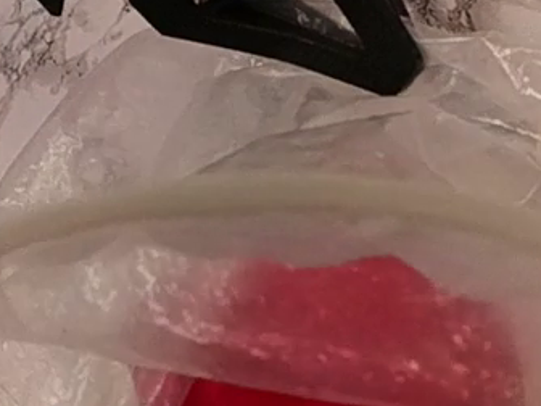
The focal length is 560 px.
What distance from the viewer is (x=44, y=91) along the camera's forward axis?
365 mm

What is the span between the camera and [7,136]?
345 millimetres

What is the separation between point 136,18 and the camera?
0.392 metres

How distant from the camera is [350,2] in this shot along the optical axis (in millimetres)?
139

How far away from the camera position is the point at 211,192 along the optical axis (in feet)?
0.723

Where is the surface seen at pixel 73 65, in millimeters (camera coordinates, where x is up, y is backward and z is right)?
(98, -375, -143)

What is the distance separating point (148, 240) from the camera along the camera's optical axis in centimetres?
21.9

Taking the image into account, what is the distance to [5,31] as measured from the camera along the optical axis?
0.447 metres

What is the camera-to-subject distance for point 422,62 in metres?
0.146

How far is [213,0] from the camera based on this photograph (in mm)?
158
